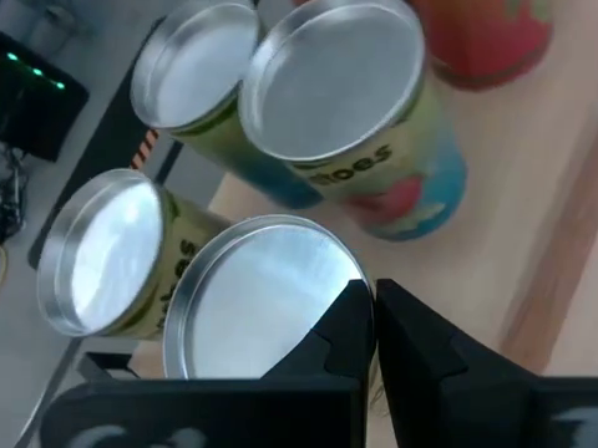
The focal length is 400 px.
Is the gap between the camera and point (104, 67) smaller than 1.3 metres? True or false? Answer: False
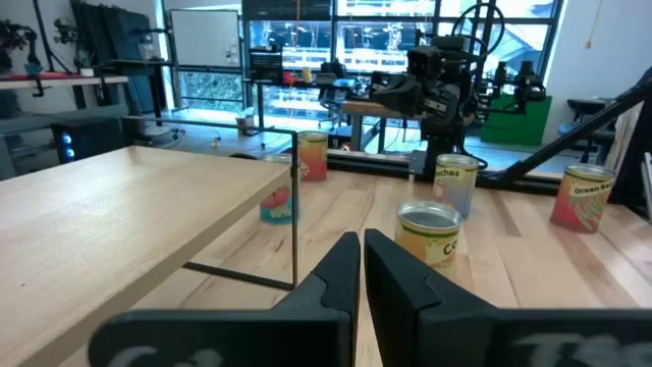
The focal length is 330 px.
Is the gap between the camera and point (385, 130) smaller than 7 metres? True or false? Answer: True
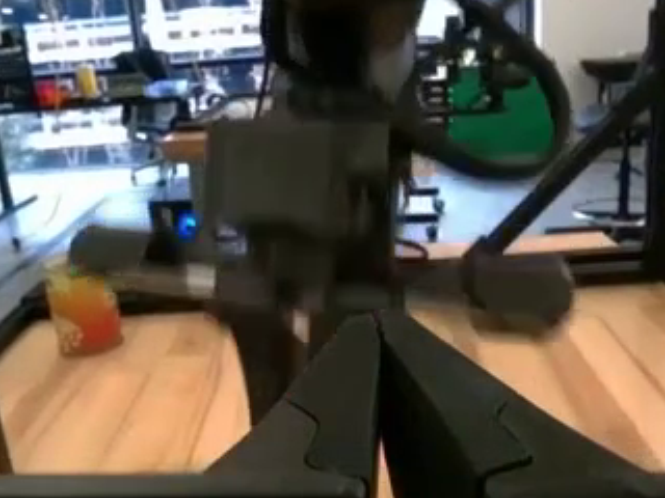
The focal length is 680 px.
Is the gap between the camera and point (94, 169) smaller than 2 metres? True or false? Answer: False
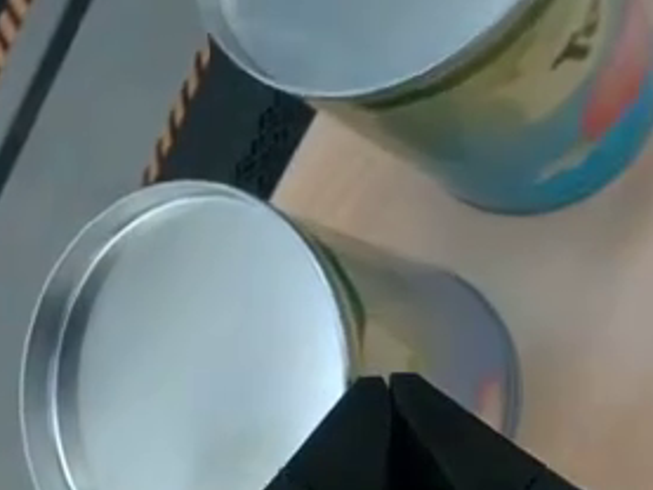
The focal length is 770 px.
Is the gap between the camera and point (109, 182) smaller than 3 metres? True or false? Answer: True
